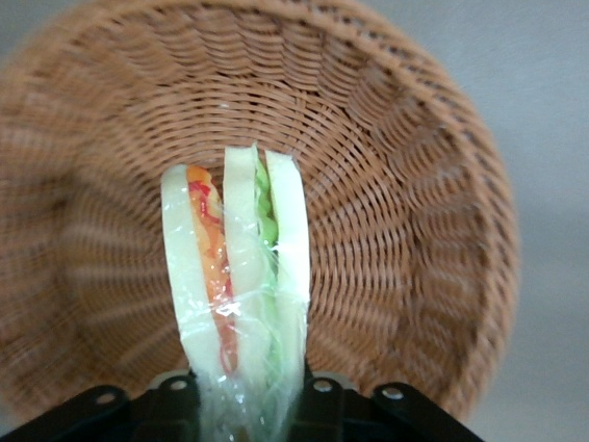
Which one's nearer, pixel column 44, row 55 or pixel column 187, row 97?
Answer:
pixel column 44, row 55
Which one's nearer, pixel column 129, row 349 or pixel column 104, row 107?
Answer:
pixel column 104, row 107
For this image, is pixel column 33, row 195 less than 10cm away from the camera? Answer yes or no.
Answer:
no
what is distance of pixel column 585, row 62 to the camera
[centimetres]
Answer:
23.1
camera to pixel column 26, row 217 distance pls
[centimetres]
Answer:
22.7
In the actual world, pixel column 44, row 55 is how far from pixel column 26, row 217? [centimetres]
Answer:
9.5
